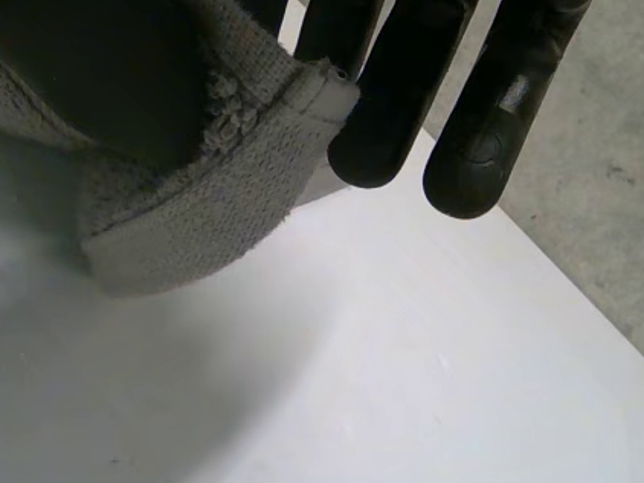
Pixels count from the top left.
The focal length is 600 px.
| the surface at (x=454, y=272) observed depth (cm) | 45.6 |
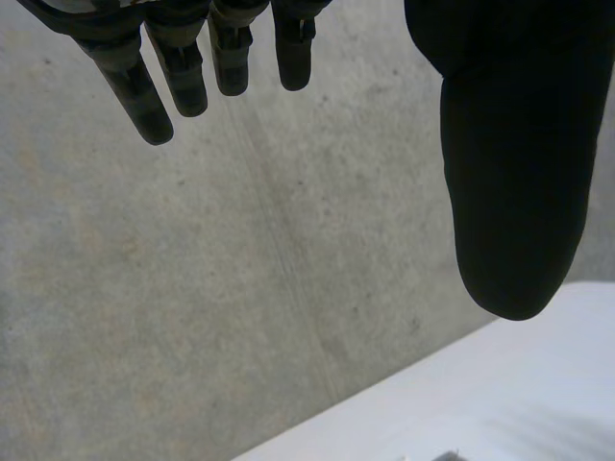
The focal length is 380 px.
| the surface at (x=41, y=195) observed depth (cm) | 60.2 |
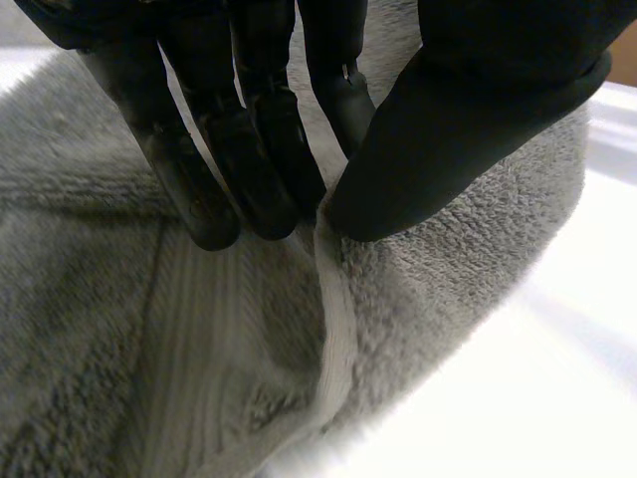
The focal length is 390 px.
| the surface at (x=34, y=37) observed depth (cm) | 58.0 |
